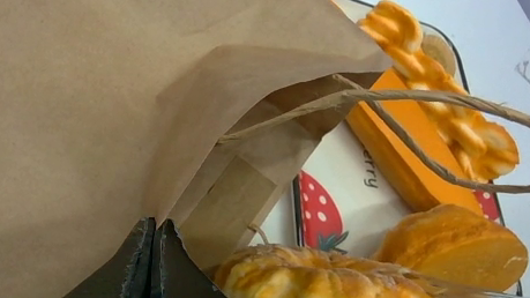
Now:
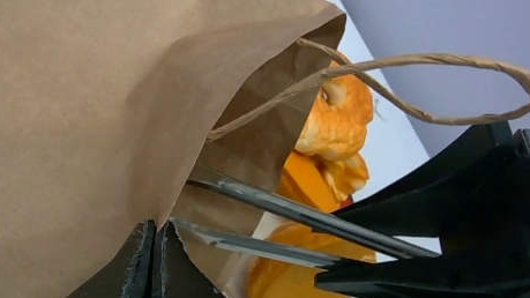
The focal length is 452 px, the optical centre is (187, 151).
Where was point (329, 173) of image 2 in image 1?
[465, 154]
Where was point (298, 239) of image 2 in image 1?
[432, 236]
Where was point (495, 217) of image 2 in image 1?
out of view
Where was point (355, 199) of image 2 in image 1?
[493, 182]
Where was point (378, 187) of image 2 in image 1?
[523, 168]
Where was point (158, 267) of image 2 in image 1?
on the gripper
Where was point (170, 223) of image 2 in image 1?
on the gripper
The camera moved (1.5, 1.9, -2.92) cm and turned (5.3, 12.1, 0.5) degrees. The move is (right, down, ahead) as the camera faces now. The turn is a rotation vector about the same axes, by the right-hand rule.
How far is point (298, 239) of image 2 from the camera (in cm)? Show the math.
Same point in image 1: (432, 236)
Lens distortion: small
Without the rotation = (432, 236) rotated by (-5.3, -12.1, -0.5) degrees = (324, 269)
Shift in y = 269 - 239 = 30 px
Pixels from centre = 269 - 151 = 118 px
Depth = (focal length * move down - pixels from centre * move ahead) / shift = (452 * 1.9 - 118 * (-2.92)) / 30 = (858.8 - (-344.56)) / 30 = 1203.36 / 30 = 40.1 cm
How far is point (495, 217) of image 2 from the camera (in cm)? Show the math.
Same point in image 1: out of view, so can't triangulate
Depth by eye ~ 22.5 cm
